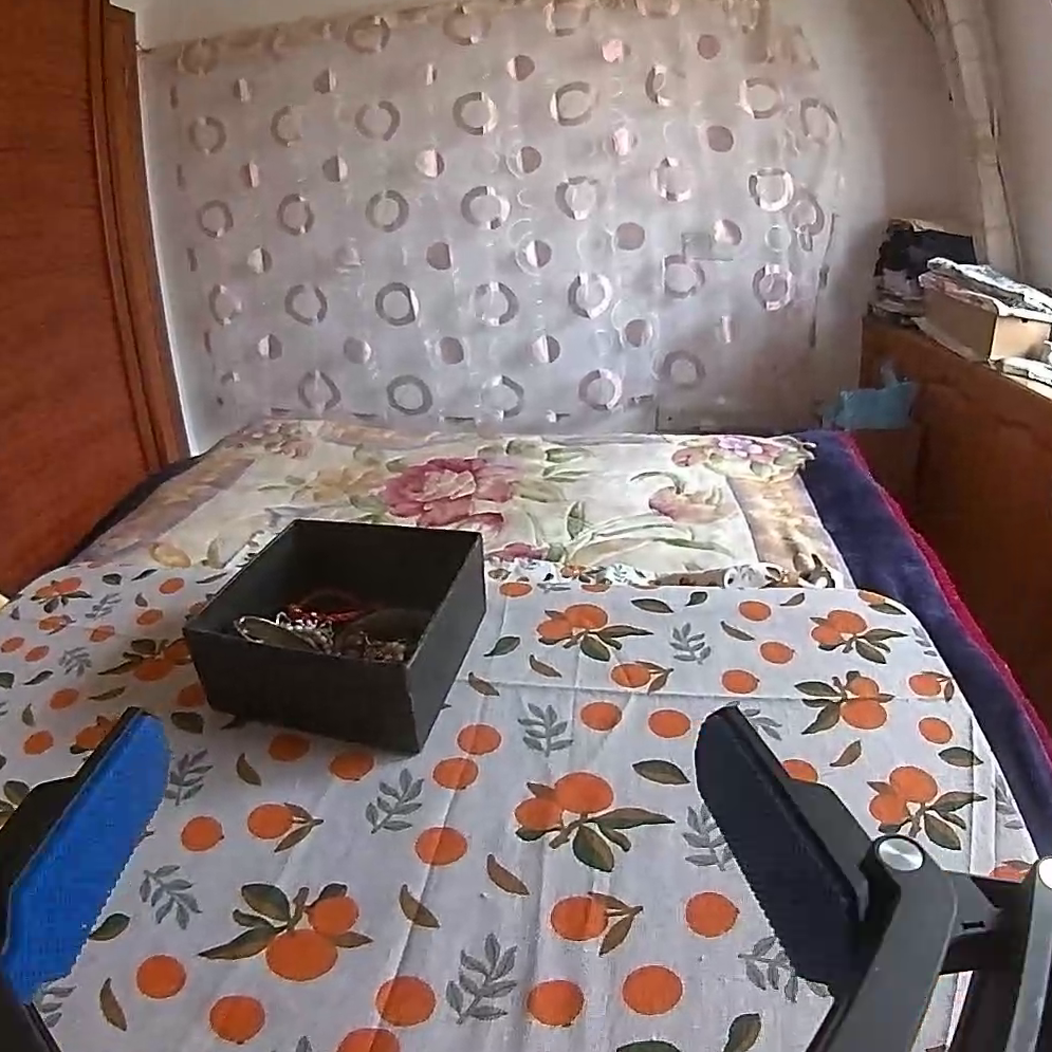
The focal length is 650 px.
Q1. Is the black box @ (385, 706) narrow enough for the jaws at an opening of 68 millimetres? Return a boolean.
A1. False

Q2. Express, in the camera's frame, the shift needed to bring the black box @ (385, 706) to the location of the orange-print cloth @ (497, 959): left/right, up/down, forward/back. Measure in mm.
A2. Right: 45 millimetres / down: 77 millimetres / back: 90 millimetres.

